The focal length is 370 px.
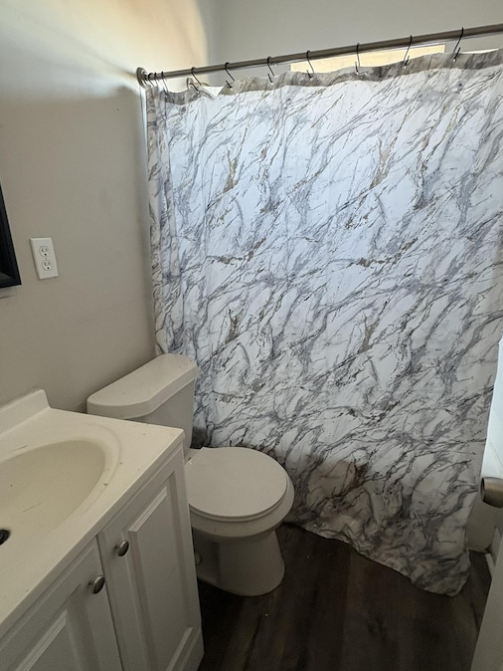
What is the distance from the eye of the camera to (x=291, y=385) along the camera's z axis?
156cm

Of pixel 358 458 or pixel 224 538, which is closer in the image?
pixel 224 538

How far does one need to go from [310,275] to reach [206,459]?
2.83 ft

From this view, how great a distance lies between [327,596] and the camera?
1439 mm

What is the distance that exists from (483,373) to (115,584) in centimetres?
124

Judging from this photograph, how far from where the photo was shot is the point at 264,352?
5.11ft

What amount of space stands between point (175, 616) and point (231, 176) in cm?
146

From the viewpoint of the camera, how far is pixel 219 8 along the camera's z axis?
1.81 m

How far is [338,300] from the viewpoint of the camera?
1386 millimetres

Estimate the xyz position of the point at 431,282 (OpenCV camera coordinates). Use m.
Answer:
(0.63, -0.19, 1.24)

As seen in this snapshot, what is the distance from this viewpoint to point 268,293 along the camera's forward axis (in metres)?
1.48

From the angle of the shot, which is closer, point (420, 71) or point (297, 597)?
point (420, 71)

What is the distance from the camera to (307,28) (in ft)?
5.53

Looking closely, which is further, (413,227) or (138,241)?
(138,241)

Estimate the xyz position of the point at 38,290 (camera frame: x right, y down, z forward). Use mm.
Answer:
(-621, -134, 1130)

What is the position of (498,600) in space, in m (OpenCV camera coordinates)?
(0.48, 0.52, 0.69)

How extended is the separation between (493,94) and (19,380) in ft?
5.35

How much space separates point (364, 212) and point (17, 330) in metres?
1.15

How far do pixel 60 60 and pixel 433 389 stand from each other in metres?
1.61

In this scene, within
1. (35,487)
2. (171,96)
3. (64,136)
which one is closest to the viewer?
(35,487)

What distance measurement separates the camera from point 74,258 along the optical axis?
1234 millimetres

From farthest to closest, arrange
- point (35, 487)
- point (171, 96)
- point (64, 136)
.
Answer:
1. point (171, 96)
2. point (64, 136)
3. point (35, 487)

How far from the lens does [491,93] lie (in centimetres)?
106
